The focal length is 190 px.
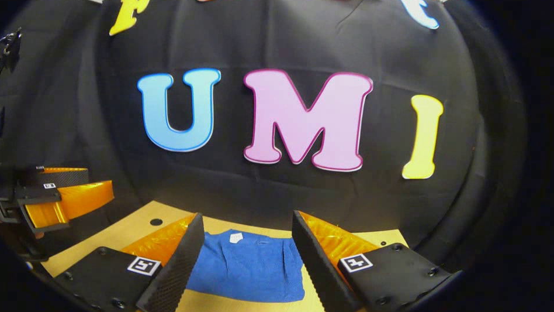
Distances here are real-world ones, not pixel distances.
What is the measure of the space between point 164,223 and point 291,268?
511 millimetres

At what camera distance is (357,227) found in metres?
0.63

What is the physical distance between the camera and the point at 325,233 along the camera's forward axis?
0.385ft

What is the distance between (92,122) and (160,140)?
421mm

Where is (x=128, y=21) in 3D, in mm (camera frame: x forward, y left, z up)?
(374, 576, 621)

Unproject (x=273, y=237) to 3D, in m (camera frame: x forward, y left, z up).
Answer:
(0.632, 0.000, -0.339)

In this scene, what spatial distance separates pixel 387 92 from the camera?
0.45m

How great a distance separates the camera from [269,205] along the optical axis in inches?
24.99

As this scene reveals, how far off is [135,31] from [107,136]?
556 millimetres

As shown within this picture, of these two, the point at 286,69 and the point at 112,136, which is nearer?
the point at 286,69

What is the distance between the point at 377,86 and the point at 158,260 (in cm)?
58.8

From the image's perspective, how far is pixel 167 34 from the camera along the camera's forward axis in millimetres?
437

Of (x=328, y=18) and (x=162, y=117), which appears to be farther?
(x=162, y=117)

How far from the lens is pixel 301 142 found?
1.739 ft

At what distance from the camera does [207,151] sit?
584 mm

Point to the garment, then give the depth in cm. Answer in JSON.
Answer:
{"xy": [250, 271], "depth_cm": 43.4}

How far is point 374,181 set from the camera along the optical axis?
538 millimetres

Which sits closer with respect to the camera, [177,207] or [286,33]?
[286,33]
